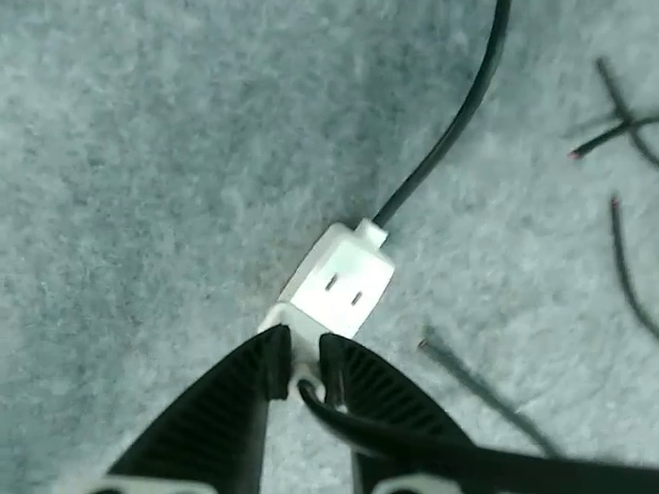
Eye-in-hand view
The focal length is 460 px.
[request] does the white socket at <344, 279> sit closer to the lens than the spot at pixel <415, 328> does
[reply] yes
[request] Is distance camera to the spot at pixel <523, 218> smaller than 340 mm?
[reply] yes
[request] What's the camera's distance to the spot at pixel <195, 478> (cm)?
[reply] Maybe 7.8 cm.
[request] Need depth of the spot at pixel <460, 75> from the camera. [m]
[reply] Roughly 0.178 m.
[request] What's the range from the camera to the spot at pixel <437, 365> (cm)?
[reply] It's 21.2 cm away.
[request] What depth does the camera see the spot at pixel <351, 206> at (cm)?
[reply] The camera is 18.4 cm from the spot at pixel <351, 206>.
